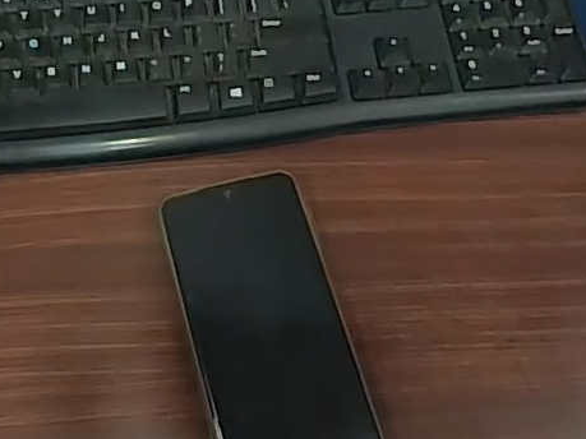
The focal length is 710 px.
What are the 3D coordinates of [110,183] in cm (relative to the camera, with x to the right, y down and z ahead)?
(-9.9, -2.0, 37.3)

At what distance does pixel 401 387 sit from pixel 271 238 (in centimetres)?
9.8

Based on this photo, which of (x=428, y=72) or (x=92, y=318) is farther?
(x=428, y=72)

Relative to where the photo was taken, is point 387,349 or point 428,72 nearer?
point 387,349

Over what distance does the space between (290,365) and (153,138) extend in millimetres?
139

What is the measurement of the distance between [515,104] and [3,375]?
0.32 meters

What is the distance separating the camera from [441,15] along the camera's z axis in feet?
1.39

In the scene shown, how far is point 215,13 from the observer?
404 mm

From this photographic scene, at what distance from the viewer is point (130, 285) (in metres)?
0.36

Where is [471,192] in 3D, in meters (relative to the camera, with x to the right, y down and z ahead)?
(0.097, -0.016, 0.410)

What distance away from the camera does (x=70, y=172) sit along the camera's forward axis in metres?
0.37

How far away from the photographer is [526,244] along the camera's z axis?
406mm

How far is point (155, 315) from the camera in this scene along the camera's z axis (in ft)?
1.17

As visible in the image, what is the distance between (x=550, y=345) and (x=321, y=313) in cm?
12.0

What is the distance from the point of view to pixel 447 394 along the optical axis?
372 mm

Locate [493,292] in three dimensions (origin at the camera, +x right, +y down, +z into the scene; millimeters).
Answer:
(103, 38, 393)

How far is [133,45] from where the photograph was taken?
0.39 metres

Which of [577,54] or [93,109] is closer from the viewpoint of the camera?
[93,109]

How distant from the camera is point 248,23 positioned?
404 millimetres

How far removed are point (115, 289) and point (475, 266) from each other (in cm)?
19.1

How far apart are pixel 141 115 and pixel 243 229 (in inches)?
3.30
